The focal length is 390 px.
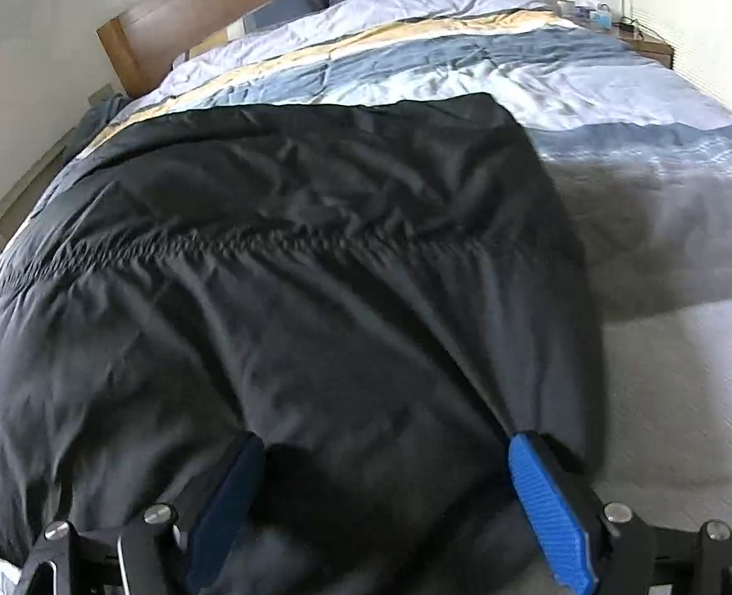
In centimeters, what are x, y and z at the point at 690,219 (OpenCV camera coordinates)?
(26.5, -7.3, 23.1)

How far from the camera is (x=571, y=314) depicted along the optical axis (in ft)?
0.41

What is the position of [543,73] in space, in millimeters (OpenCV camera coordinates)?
(289, -386, 521)

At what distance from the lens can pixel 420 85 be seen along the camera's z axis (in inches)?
21.12

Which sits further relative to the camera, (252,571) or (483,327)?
(483,327)

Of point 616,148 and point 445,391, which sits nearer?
point 445,391

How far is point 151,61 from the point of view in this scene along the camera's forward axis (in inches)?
51.12

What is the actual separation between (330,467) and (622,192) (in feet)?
1.04

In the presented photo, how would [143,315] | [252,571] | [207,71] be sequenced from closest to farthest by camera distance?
[252,571] < [143,315] < [207,71]

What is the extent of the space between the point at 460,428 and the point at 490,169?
124 millimetres

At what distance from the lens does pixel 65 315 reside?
0.428 ft

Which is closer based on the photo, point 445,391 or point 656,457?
point 445,391

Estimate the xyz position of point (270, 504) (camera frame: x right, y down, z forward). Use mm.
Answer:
(-29, 60, 100)

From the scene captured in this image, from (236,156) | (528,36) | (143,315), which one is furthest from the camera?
(528,36)

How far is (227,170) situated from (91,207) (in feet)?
0.27

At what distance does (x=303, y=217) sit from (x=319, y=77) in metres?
0.70

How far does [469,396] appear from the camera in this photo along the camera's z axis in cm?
11.7

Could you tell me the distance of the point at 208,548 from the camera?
65mm

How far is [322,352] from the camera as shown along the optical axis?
0.409ft

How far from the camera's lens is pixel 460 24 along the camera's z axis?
2.866 ft

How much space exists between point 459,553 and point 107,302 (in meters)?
0.16

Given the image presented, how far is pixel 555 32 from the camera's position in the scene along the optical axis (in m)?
0.69

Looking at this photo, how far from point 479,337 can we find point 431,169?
87 millimetres
